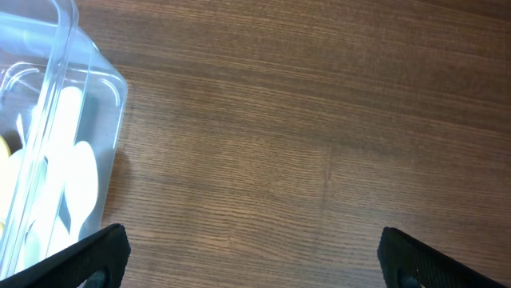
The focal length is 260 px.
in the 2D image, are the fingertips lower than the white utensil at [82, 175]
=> yes
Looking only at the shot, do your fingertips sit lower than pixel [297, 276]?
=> no
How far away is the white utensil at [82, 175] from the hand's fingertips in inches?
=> 6.6
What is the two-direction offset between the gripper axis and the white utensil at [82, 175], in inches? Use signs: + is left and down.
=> +5.2, +1.3
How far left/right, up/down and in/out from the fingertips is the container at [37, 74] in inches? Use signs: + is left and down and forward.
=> +7.5, -1.3, +6.2
